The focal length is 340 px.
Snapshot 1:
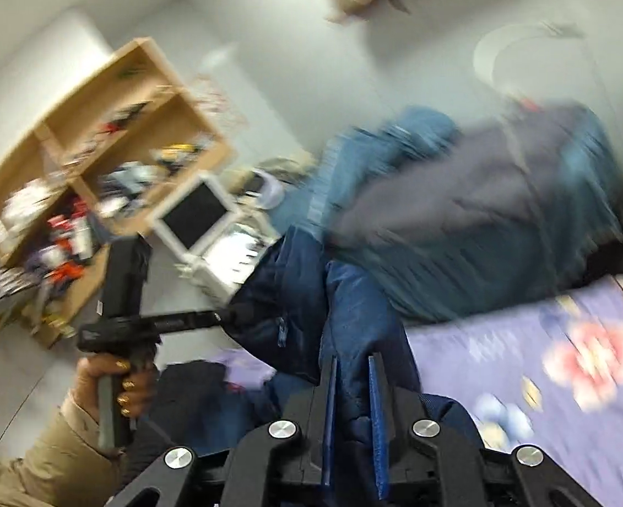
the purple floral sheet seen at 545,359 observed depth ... 40.9 centimetres
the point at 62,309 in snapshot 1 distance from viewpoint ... 125.4 centimetres
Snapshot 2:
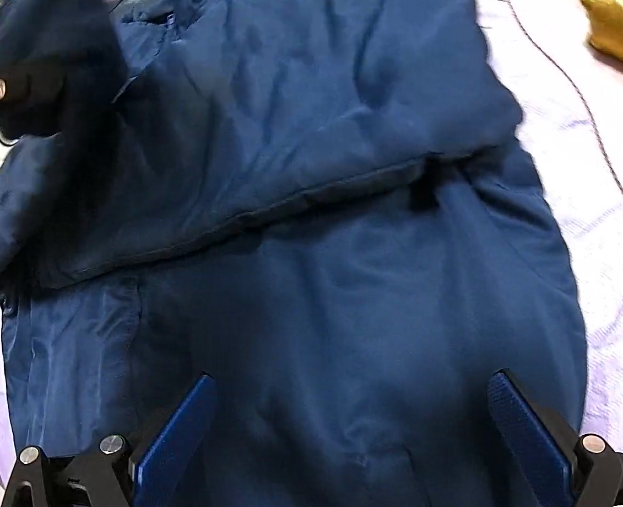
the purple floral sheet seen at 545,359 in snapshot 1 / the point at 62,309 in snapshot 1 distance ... 175.0 centimetres
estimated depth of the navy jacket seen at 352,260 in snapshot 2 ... 16.4 centimetres
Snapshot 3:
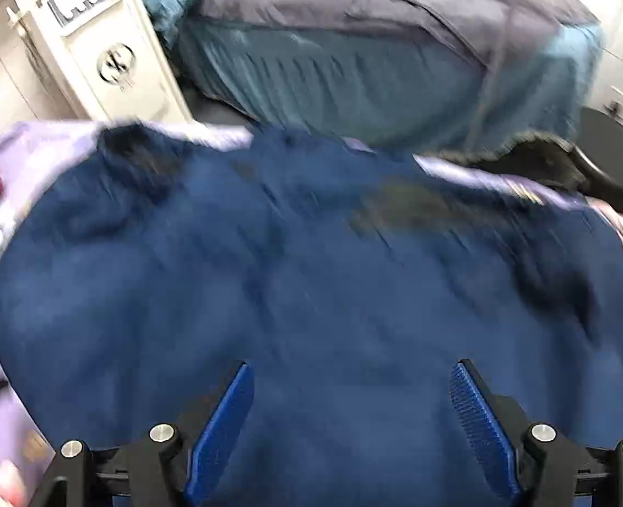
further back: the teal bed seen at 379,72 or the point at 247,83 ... the point at 247,83
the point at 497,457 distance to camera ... 5.5 centimetres
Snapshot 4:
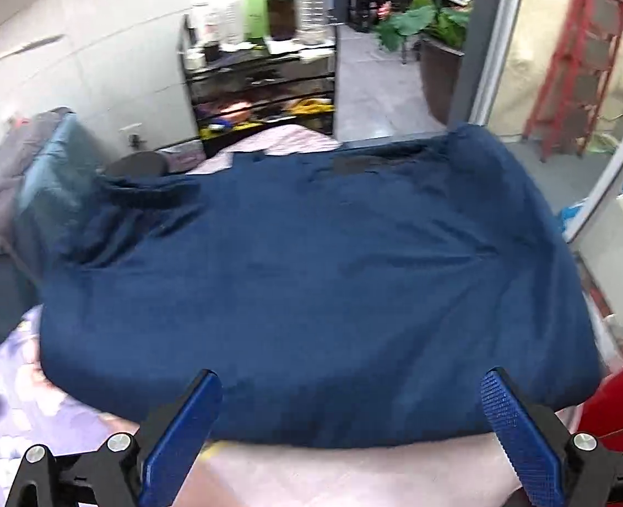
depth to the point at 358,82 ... 234.0 centimetres
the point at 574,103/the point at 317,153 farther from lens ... the point at 574,103
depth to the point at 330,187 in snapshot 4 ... 31.5 centimetres
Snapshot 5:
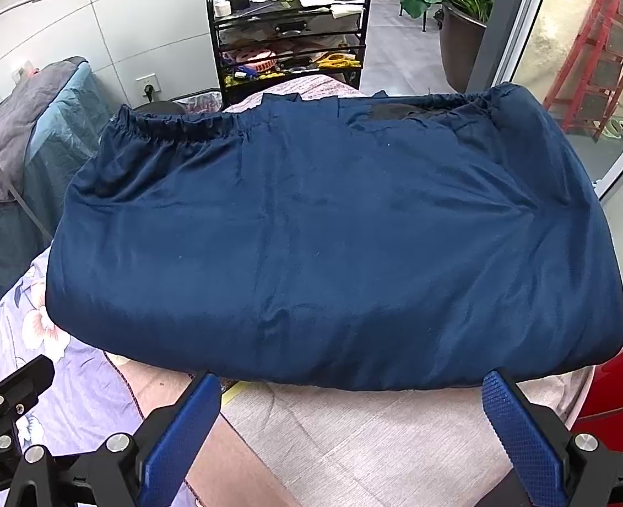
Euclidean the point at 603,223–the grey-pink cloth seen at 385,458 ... 30.6 centimetres
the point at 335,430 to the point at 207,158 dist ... 30.6 centimetres
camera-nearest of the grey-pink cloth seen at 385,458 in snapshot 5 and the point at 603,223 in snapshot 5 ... the point at 603,223 in snapshot 5
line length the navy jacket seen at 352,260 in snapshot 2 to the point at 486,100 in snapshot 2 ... 9.8 centimetres
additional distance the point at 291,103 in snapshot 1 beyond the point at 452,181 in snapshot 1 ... 134.5 centimetres
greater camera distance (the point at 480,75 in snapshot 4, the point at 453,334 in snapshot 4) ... the point at 480,75 in snapshot 4
